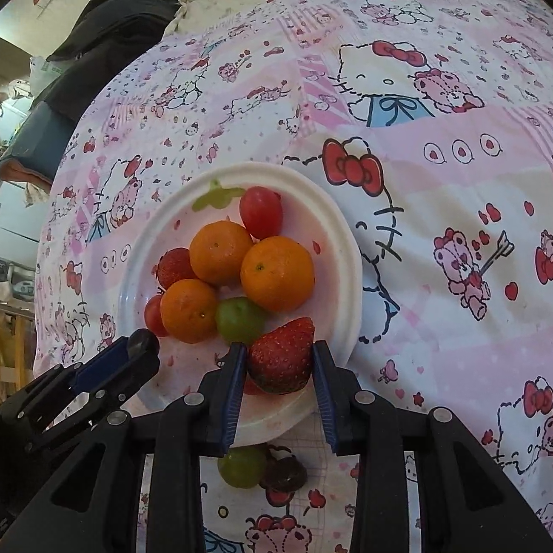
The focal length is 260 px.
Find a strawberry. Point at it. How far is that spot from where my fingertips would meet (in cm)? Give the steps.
Where the fingertips would meet: pixel (280, 355), depth: about 12.9 cm
Strawberry: pixel (280, 357), depth: about 11.4 cm
Ahead = object depth - fingertip depth = 11.4 - 12.9 = -1.5 cm
Right of the fingertips: about 0.0 cm
Down from the fingertips: about -0.3 cm
Total distance = sqrt(ahead^2 + right^2 + down^2) = sqrt((-1.5)^2 + 0.0^2 + (-0.3)^2) = 1.5 cm
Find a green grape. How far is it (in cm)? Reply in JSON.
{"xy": [242, 467], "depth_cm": 13.0}
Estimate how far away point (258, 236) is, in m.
0.169
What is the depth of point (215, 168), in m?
0.190
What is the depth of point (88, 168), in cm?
29.9
